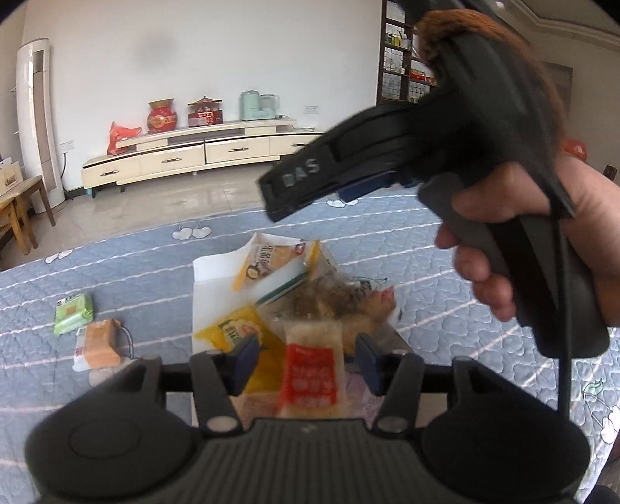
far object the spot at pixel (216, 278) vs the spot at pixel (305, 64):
the spot at pixel (305, 64)
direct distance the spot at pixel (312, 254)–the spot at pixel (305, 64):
8.3 feet
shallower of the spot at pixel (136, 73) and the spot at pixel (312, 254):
the spot at pixel (312, 254)
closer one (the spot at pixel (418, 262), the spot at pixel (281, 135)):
the spot at pixel (418, 262)
